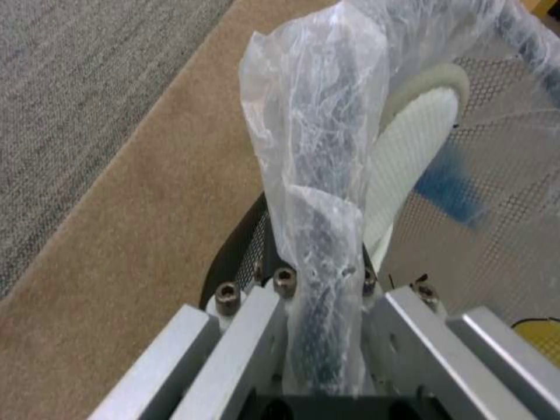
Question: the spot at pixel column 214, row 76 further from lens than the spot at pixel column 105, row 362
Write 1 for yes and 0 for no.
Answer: 1

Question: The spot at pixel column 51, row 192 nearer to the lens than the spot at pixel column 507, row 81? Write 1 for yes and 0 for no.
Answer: 0

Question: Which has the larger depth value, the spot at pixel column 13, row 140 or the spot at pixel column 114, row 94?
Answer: The spot at pixel column 114, row 94

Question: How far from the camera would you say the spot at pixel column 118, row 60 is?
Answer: Roughly 0.444 meters

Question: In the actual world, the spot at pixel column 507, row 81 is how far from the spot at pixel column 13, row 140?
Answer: Roughly 0.510 meters

